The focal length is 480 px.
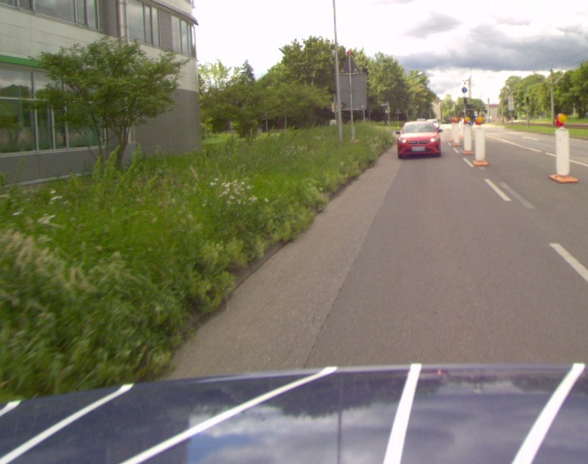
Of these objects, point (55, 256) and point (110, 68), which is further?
point (110, 68)

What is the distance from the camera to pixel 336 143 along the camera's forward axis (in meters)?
17.8

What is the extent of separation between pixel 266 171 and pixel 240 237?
625cm

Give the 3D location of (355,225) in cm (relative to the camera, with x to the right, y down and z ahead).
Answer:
(101, -9, 780)

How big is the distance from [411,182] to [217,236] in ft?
27.0

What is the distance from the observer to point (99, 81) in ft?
35.6

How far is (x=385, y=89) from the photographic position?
67760 millimetres

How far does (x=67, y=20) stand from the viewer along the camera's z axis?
2145 centimetres

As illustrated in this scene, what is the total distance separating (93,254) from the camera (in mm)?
4121

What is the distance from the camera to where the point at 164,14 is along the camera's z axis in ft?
84.4

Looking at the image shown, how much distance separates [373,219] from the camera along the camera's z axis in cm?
817

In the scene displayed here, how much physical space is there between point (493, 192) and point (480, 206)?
58.8 inches

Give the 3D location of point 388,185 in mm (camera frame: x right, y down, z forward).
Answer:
(2428, -1124, 12100)

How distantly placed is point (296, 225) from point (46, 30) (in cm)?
1612

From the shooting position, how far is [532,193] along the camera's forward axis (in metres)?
9.08

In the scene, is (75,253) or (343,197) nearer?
(75,253)

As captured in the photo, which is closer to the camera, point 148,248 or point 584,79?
point 148,248

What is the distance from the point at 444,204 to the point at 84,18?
17873mm

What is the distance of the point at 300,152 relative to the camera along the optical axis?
1396cm

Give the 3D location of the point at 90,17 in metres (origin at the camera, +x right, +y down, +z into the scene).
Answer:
(-8.16, -8.86, 21.08)

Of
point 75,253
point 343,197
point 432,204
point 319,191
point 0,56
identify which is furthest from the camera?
point 0,56

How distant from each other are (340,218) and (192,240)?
13.1ft

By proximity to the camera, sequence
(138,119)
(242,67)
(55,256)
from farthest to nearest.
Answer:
1. (242,67)
2. (138,119)
3. (55,256)
